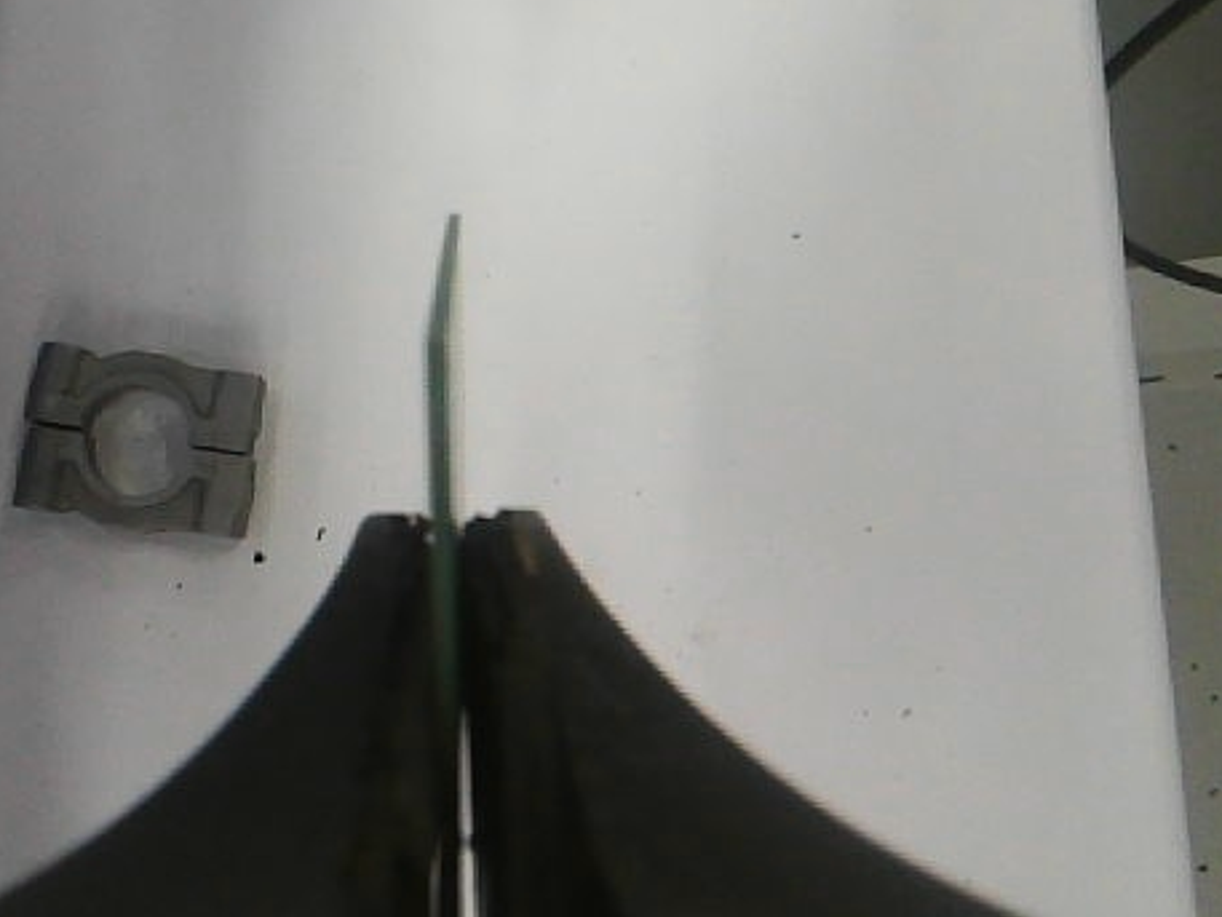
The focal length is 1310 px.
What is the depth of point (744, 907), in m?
0.06
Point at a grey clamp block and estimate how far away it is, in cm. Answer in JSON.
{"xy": [143, 437], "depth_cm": 30.5}
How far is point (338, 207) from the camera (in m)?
0.32
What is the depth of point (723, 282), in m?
0.32
